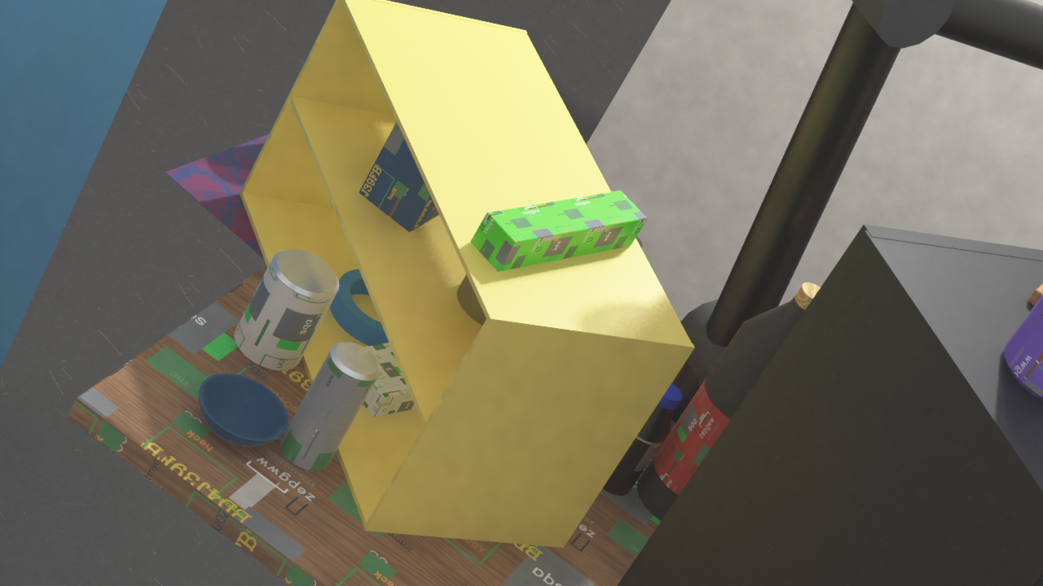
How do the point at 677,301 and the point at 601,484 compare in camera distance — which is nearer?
the point at 601,484

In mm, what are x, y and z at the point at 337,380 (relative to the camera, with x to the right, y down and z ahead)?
(-177, 84, 2353)

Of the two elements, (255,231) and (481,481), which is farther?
(255,231)

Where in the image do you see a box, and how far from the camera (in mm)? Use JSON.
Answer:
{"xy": [557, 230], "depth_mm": 2336}

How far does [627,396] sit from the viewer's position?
2.380 metres

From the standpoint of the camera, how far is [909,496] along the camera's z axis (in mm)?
2135

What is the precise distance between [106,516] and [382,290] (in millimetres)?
893

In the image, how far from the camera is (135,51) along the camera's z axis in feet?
9.702

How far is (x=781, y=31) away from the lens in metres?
3.730

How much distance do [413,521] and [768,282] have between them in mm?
473

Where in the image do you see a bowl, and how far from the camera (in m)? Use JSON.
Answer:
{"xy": [242, 410], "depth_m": 2.438}

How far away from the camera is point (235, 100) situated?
4104mm

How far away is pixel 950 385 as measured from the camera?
2.106 metres

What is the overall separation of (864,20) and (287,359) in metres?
0.676

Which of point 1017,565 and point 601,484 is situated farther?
point 601,484

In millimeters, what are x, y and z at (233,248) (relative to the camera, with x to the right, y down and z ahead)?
(-444, -69, 3777)

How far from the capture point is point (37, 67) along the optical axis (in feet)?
8.940

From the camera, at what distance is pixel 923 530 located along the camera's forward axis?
211.7 cm

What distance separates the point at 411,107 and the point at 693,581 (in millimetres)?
551
